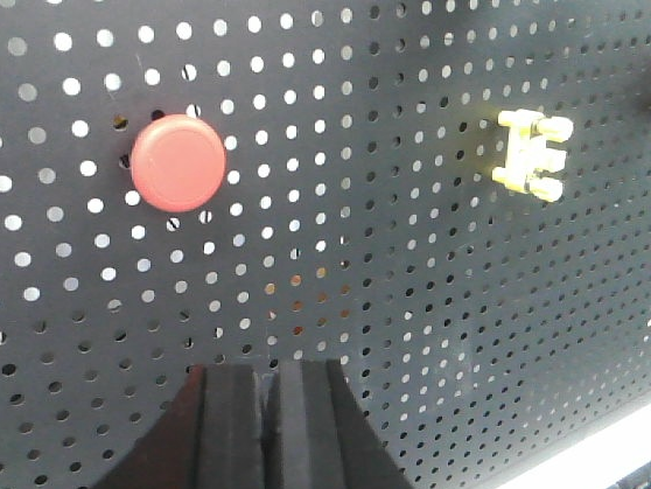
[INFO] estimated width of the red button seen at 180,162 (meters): 0.04
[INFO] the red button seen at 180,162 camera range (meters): 0.23
